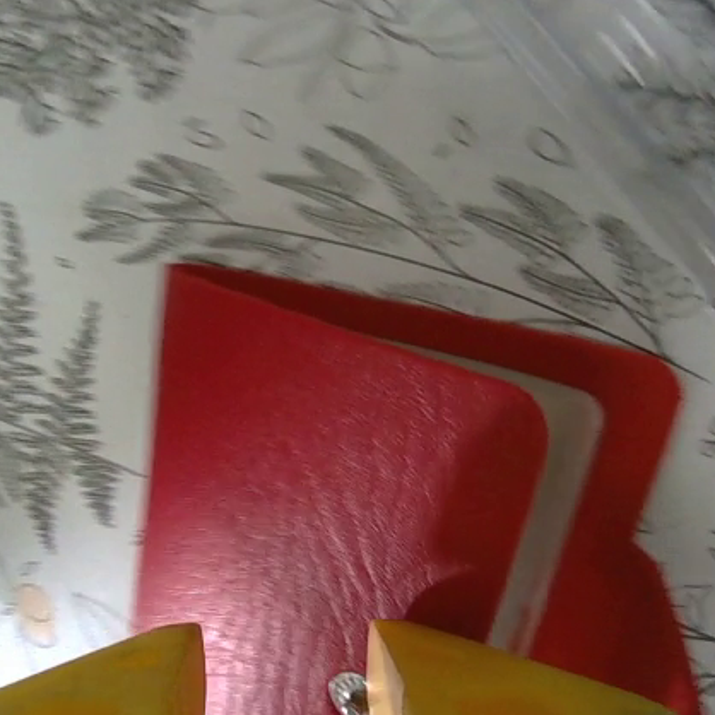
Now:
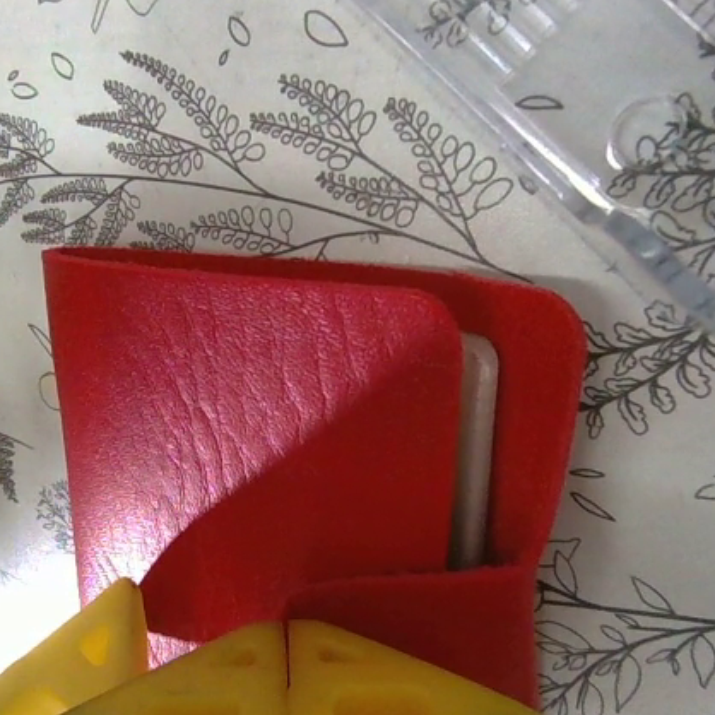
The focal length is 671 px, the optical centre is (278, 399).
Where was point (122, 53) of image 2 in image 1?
[330, 127]
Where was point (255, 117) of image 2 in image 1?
[466, 208]
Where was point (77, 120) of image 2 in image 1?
[264, 177]
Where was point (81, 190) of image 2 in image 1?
[255, 242]
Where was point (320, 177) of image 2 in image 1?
[523, 269]
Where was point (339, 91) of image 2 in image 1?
[556, 201]
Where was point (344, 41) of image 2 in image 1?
[570, 162]
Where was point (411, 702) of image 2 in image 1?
on the gripper
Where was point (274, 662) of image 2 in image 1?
on the gripper
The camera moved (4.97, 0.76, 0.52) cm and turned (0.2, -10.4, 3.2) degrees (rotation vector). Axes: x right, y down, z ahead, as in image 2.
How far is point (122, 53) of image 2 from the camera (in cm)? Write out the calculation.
Match in image 1: (330, 127)
Lens distortion: small
With the camera's turn undone = (330, 127) rotated by (-0.2, 10.4, -3.2) degrees = (440, 116)
Disparity in x = 440 - 122 = 318 px
Pixels from centre = 440 - 278 = 162 px
Depth = (focal length × move right - pixels from centre × move ahead) / disparity = (671 × 4.97 - 162 × 0.52) / 318 = (3334.87 - 84.24) / 318 = 3250.63 / 318 = 10.2 cm
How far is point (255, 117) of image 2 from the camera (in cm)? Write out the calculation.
Match in image 1: (466, 208)
Lens distortion: small
With the camera's turn undone = (466, 208) rotated by (-0.2, 10.4, -3.2) degrees = (594, 183)
Disparity in x = 594 - 255 = 339 px
Pixels from centre = 594 - 278 = 316 px
Depth = (focal length × move right - pixels from centre × move ahead) / disparity = (671 × 4.97 - 316 × 0.52) / 339 = (3334.87 - 164.32) / 339 = 3170.55 / 339 = 9.4 cm
